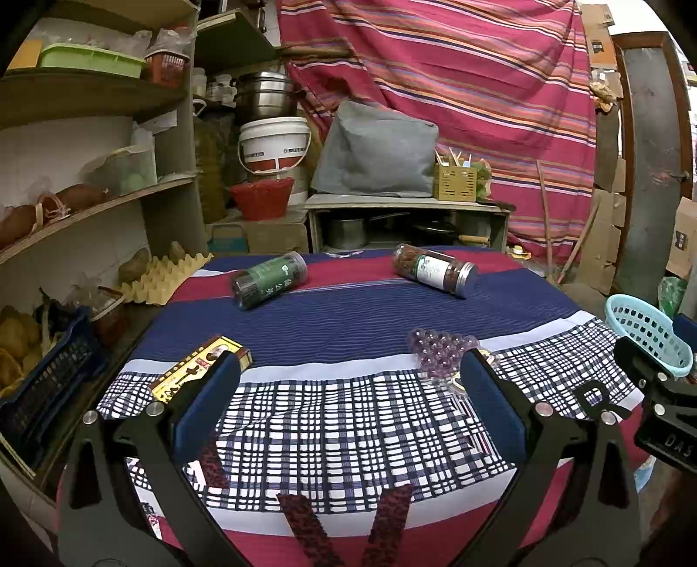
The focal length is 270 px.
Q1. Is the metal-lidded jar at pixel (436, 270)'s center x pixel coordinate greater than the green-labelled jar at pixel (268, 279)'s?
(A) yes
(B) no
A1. (A)

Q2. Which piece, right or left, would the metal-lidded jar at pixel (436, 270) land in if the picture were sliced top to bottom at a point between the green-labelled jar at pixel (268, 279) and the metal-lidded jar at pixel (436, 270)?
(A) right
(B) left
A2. (A)

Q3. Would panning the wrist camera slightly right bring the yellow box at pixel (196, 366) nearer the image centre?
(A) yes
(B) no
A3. (B)

